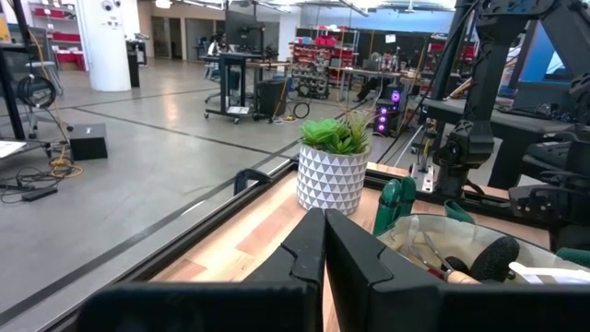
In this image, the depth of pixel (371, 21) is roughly 493.5 cm.
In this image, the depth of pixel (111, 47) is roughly 491.9 cm.
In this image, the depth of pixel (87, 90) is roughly 523.2 cm.
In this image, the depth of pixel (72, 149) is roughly 270.0 cm.
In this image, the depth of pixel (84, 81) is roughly 571.6 cm.
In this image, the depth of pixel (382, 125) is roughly 423.2 cm.
